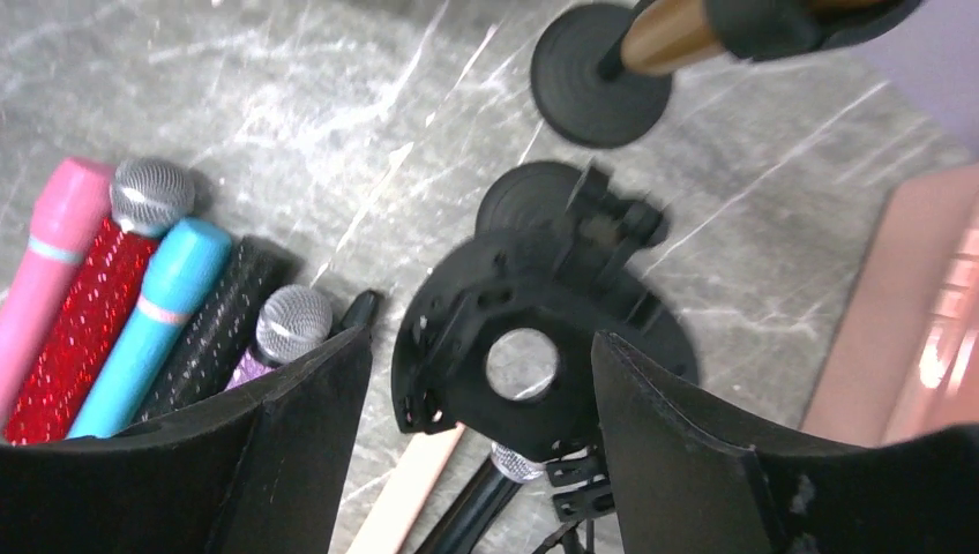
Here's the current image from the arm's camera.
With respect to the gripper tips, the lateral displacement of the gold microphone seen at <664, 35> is 0.072 meters to the right.
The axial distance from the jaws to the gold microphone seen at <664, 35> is 0.121 meters.
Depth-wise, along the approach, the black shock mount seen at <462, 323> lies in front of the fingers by 0.020 meters.
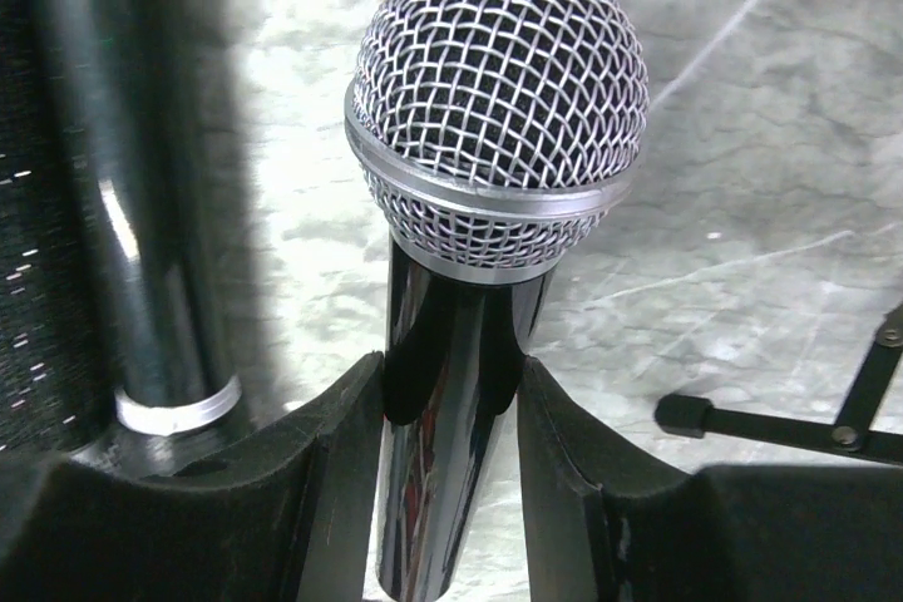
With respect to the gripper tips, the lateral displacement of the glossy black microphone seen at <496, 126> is 0.010 meters to the right.
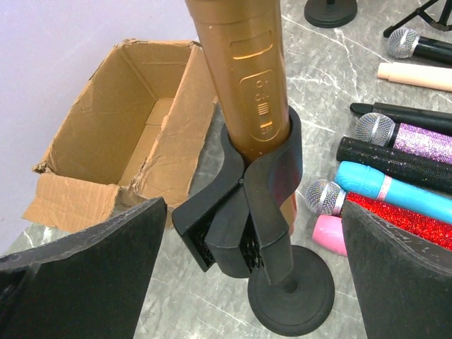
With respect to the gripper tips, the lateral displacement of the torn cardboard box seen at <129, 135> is 0.232 meters to the left.
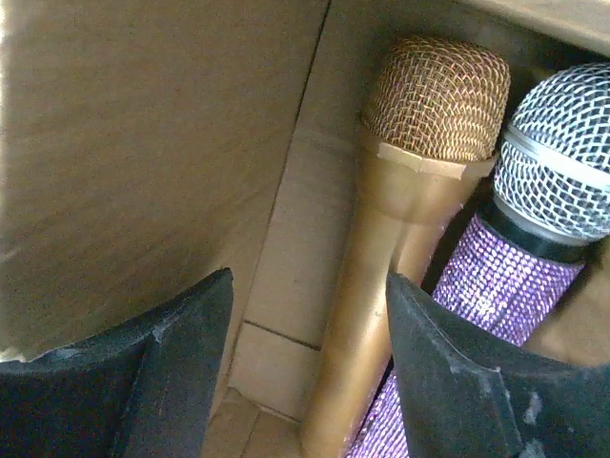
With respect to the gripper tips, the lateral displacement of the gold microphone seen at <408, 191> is 0.035 meters to the right.
